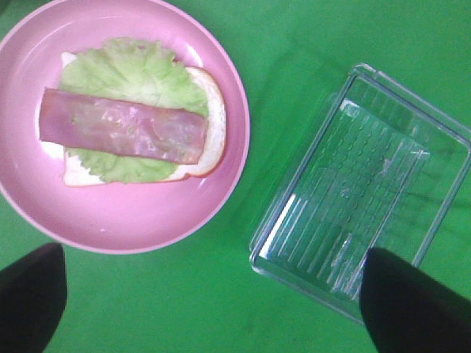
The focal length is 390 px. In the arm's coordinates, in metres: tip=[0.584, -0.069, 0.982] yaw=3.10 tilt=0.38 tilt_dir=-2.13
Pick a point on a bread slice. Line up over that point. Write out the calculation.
Bread slice: at (76, 176)
Going straight down, the gripper lands at: (161, 198)
Error right in the picture ≈ -0.067 m
Error up in the picture ≈ 0.020 m
Picture right, in the arm's axes = (cos(yaw), sin(yaw)) = (cos(3.10), sin(3.10)) = (-0.999, 0.042)
Picture up, in the arm's axes = (-sin(yaw), cos(yaw)) = (-0.042, -0.999)
Move = error right · picture right + error up · picture up = -0.067 · (-0.999, 0.042) + 0.020 · (-0.042, -0.999) = (0.066, -0.023) m
Target = tip + move = (0.584, -0.069) + (0.066, -0.023) = (0.650, -0.092) m
Distance to move = √(0.066² + (-0.023)²) = 0.070 m
Lined up before moving (within 0.02 m)? 0.070 ≥ 0.02, so no
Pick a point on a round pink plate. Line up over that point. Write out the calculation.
Round pink plate: at (115, 218)
Going straight down, the gripper lands at: (161, 198)
Error right in the picture ≈ -0.038 m
Error up in the picture ≈ -0.016 m
Picture right, in the arm's axes = (cos(yaw), sin(yaw)) = (cos(3.10), sin(3.10)) = (-0.999, 0.042)
Picture up, in the arm's axes = (-sin(yaw), cos(yaw)) = (-0.042, -0.999)
Move = error right · picture right + error up · picture up = -0.038 · (-0.999, 0.042) + (-0.016) · (-0.042, -0.999) = (0.039, 0.014) m
Target = tip + move = (0.584, -0.069) + (0.039, 0.014) = (0.623, -0.055) m
Distance to move = √(0.039² + 0.014²) = 0.041 m
Lined up before moving (within 0.02 m)? 0.041 ≥ 0.02, so no
